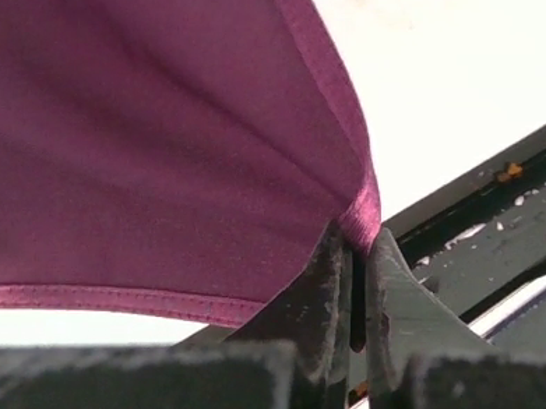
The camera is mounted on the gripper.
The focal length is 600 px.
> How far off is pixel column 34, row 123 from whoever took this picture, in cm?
20.5
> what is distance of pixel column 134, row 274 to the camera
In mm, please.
223
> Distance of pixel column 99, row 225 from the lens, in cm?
21.7
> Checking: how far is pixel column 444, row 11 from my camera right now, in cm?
25.8
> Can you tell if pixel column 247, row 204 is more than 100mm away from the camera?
yep
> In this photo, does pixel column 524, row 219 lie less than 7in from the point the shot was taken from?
nope
